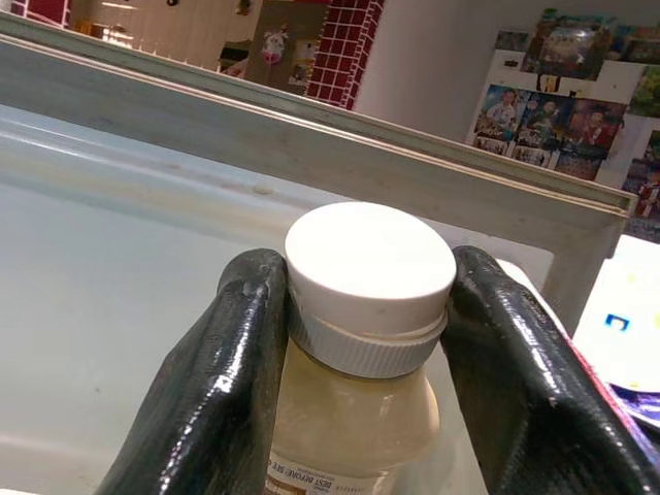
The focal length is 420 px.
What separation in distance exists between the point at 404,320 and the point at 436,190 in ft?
0.447

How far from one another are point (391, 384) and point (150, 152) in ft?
0.519

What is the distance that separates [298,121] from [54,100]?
109 millimetres

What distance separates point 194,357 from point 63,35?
198mm

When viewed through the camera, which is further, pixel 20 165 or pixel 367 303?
pixel 20 165

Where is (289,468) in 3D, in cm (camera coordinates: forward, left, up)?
(9.5, 0.9, -5.1)

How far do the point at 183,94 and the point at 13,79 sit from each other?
7.3 centimetres

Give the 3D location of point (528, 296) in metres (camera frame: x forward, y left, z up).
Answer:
(0.072, -0.034, -0.009)

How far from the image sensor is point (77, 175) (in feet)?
0.615

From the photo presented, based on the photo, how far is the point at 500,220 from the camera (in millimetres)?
208

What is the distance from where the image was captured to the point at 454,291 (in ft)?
0.280

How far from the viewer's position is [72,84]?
0.183 metres

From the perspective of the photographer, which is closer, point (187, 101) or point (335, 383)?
point (335, 383)

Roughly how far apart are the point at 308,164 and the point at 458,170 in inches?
2.84

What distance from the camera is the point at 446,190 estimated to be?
0.203m

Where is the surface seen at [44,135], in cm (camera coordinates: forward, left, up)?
(18.5, 12.7, 4.8)

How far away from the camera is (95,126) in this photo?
189 millimetres

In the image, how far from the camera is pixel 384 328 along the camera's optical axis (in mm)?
79

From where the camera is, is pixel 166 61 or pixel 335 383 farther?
pixel 166 61

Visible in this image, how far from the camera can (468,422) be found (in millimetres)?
79

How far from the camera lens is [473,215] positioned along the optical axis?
20.7 cm
